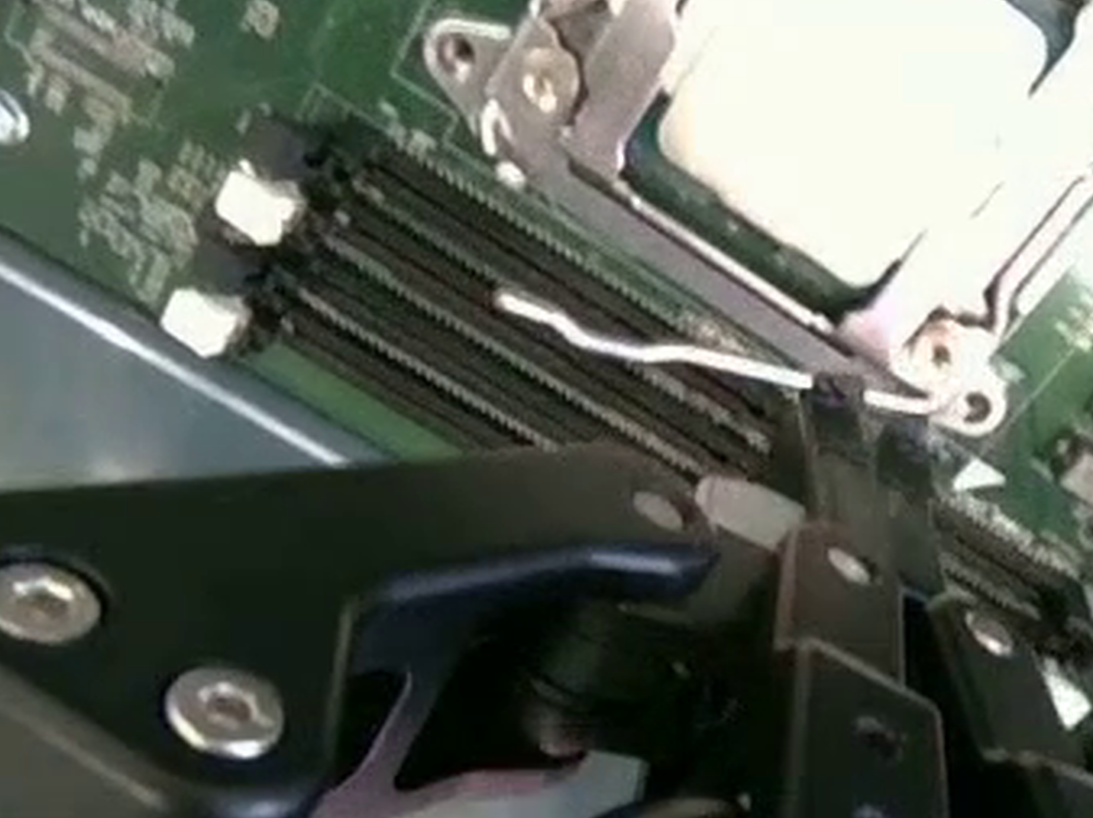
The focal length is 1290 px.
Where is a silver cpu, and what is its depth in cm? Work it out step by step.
Pixel: (829, 66)
Edges: (742, 2), (974, 189)
Span in pixels = sqrt((974 - 742)**2 + (189 - 2)**2) = 298 px
Physical span ~ 4.1 cm
Distance = focal length * physical span / span in pixels = 1290 * 4.1 / 298 = 17.7 cm
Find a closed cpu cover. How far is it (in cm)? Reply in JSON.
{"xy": [561, 66], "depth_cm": 17.5}
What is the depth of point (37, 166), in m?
0.190
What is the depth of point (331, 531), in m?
0.091
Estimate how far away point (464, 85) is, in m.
0.181
